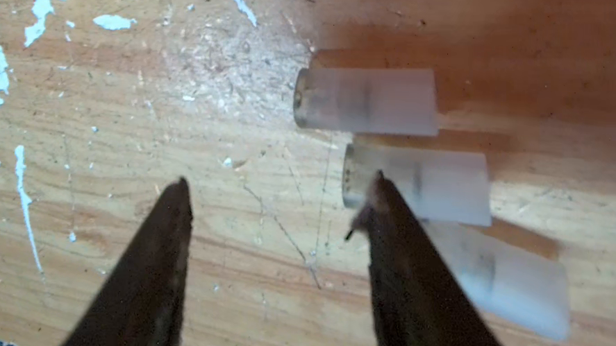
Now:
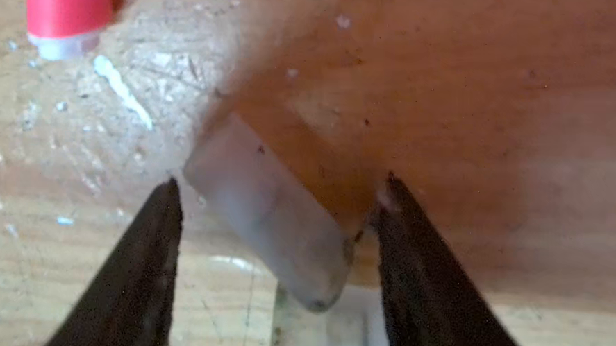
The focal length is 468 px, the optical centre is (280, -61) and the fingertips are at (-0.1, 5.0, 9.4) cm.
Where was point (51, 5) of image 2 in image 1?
out of view
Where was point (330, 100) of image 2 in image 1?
[394, 4]
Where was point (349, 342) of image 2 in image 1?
[404, 181]
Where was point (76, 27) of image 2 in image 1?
out of view
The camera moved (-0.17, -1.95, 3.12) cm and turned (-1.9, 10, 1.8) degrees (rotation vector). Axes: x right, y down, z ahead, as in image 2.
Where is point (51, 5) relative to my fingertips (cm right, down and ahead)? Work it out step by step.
Same point in image 1: out of view, so can't triangulate
Depth ≈ 8.7 cm
Right of the camera = (x − centre x) × depth ÷ focal length = (51 − 280) × 8.7 ÷ 468 = -4.3 cm
Down from the camera = (y − centre y) × depth ÷ focal length = (5 − (-61)) × 8.7 ÷ 468 = 1.2 cm
From the fingertips = (right, down, depth) − fingertips = (-4.3, 1.2, 8.7) − (-0.1, 5.0, 9.4) = (-4.2, -3.8, -0.7) cm
Between the fingers? no
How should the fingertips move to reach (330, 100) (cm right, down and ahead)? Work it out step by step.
Same point in image 1: (394, 4)
Lens distortion: small
With the camera's turn undone = (394, 4) rotated by (1.9, -10, -1.8) degrees = (312, -16)
Disparity in y = -16 − 100 = -116 px
Pixels from centre = -16 − (-61) = 45 px
Depth = (focal length × move down − pixels from centre × move ahead) ÷ disparity = (468 × (-1.95) − 45 × 3.12) ÷ (-116) = (-912.6 − 140.4) ÷ (-116) = -1053 ÷ (-116) = 9.1 cm
Right of the camera ≈ 1.0 cm
Down from the camera ≈ 2.9 cm
From the fingertips = (right, down, depth) − fingertips = (1.0, 2.9, 9.1) − (-0.1, 5.0, 9.4) = (1.1, -2.1, -0.3) cm
Between the fingers? no
